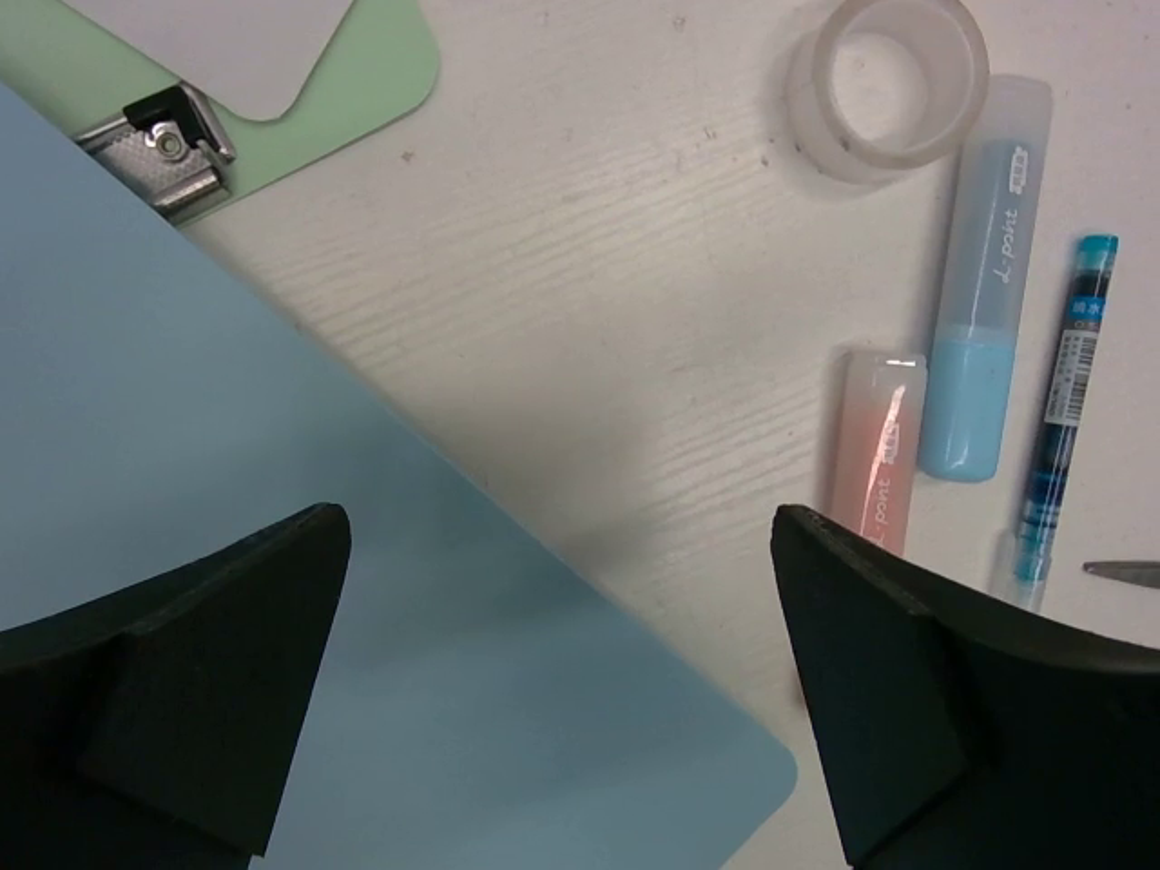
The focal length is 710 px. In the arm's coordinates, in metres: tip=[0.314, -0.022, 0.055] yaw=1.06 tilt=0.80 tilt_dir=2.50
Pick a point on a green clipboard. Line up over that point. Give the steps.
Green clipboard: pixel (69, 67)
Spot straight below the gripper: (539, 481)
Offset right in the image ≈ -0.118 m
Offset up in the image ≈ 0.110 m
Image right, in the arm's axes = (cos(yaw), sin(yaw)) = (cos(1.06), sin(1.06)) = (0.489, 0.872)
Image up, in the arm's axes = (-sin(yaw), cos(yaw)) = (-0.872, 0.489)
Move = offset right · image right + offset up · image up = -0.118 · (0.489, 0.872) + 0.110 · (-0.872, 0.489) = (-0.154, -0.049) m
Goal = tip + move = (0.314, -0.022) + (-0.154, -0.049) = (0.160, -0.071) m
Length of the move = √((-0.154)² + (-0.049)²) = 0.162 m
Lined up before moving (within 0.02 m)? 0.162 ≥ 0.02, so no
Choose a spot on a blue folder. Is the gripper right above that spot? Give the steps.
Blue folder: pixel (501, 724)
Spot straight below the gripper: (539, 481)
Offset right in the image ≈ -0.013 m
Offset up in the image ≈ -0.070 m
Image right, in the arm's axes = (cos(yaw), sin(yaw)) = (cos(1.06), sin(1.06)) = (0.489, 0.872)
Image up, in the arm's axes = (-sin(yaw), cos(yaw)) = (-0.872, 0.489)
Move = offset right · image right + offset up · image up = -0.013 · (0.489, 0.872) + (-0.070) · (-0.872, 0.489) = (0.055, -0.046) m
Goal = tip + move = (0.314, -0.022) + (0.055, -0.046) = (0.369, -0.068) m
Length of the move = √(0.055² + (-0.046)²) = 0.072 m
Lined up (within 0.02 m)? 0.072 ≥ 0.02, so no
